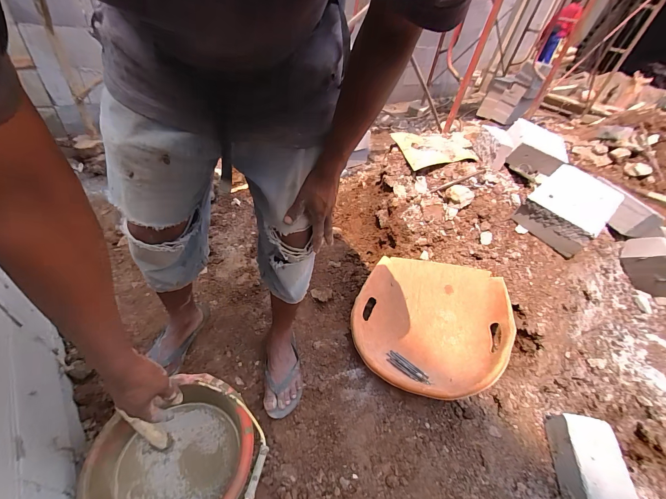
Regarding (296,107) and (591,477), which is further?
(591,477)

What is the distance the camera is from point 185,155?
0.469 metres

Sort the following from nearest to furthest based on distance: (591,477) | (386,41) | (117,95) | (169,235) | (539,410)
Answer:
(386,41), (117,95), (169,235), (591,477), (539,410)

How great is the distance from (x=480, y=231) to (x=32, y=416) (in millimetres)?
1207

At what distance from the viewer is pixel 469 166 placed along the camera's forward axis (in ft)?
3.830

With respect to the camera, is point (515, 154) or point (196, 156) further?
point (515, 154)

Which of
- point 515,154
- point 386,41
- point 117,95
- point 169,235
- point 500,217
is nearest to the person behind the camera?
point 386,41

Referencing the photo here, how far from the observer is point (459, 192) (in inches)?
41.57

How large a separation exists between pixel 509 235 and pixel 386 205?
0.449 metres

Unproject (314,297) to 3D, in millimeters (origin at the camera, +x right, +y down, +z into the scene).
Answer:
(-68, 174, 1064)

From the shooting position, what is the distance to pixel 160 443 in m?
0.595

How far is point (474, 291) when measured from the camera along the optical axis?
2.968 feet

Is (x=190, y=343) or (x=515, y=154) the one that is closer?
(x=190, y=343)

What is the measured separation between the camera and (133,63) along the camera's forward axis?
0.423 metres

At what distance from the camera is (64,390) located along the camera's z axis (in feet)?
2.364

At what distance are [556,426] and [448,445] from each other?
28.4 centimetres

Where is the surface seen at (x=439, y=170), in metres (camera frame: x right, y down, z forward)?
(0.424, -0.317, 1.166)

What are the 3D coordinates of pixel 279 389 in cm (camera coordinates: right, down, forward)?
(-14.5, 38.3, 79.6)

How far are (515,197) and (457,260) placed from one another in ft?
1.172

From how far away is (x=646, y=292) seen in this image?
1.085 meters

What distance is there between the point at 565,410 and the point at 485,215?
619 millimetres

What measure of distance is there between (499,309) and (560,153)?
74.1 centimetres

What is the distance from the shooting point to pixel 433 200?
1.074 m
